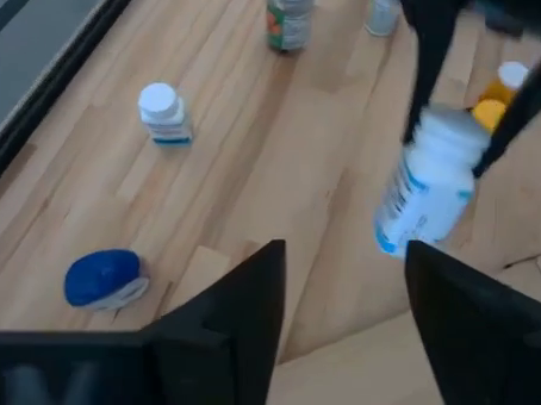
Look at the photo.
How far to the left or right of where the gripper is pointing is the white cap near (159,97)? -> Left: 187mm
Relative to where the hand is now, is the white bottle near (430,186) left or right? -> Right
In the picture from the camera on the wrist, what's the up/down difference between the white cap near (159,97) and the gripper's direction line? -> Up: 11mm
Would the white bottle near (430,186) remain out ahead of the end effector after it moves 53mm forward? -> Yes
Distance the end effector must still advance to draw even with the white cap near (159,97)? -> 344mm
